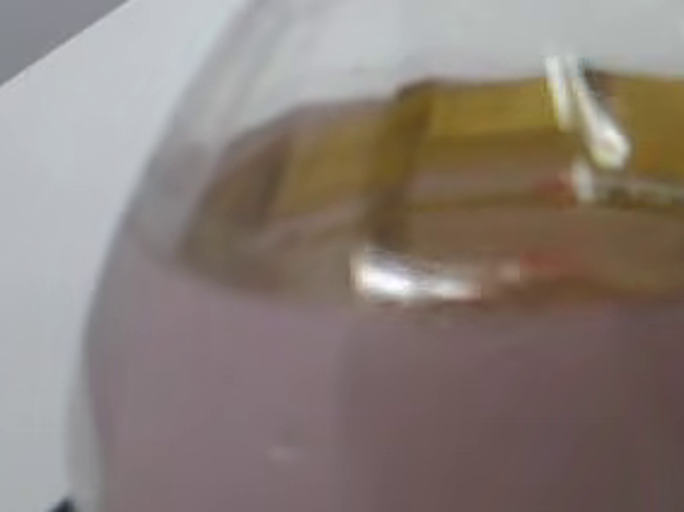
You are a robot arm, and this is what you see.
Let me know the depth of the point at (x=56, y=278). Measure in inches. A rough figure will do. 15 inches
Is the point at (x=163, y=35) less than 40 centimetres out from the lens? No
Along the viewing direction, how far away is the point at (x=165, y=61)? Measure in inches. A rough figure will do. 20 inches
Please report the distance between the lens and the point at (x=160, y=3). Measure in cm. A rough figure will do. 55 centimetres
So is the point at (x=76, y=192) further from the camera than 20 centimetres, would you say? Yes
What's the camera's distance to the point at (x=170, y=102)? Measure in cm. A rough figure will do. 47 centimetres
